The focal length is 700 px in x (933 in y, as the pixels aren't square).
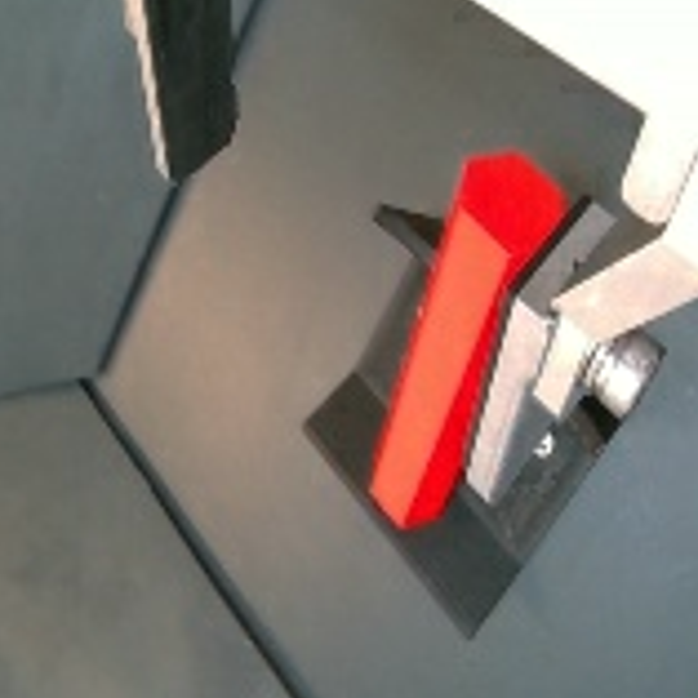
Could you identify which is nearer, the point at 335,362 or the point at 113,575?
the point at 335,362

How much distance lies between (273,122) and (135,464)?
20.6cm

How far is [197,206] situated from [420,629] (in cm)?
23.8

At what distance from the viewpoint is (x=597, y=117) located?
336mm

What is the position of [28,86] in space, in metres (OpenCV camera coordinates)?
(-0.191, -0.118, 0.409)

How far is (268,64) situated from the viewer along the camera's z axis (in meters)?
0.41

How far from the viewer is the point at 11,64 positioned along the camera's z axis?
40.2 centimetres

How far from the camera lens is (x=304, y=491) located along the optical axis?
0.42 metres

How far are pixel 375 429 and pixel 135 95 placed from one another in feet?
0.69

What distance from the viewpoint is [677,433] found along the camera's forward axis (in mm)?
326

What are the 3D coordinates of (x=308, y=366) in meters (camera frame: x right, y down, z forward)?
(-0.024, 0.008, 0.412)

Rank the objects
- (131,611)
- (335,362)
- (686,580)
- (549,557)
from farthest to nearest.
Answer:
1. (131,611)
2. (335,362)
3. (549,557)
4. (686,580)

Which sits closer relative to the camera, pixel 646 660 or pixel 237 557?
pixel 646 660

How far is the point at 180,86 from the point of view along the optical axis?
0.506 ft

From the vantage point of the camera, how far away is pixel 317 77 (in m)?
0.40

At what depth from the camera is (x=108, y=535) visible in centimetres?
45.0

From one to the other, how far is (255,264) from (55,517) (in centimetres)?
19.1

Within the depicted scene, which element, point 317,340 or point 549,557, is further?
point 317,340

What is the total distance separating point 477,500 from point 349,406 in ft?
0.26

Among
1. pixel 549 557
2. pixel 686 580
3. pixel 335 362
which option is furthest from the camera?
pixel 335 362

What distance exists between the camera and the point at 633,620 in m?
0.34

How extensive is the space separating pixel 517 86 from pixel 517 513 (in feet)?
0.52

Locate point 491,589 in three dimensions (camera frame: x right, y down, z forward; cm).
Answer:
(7.1, 9.0, 34.6)
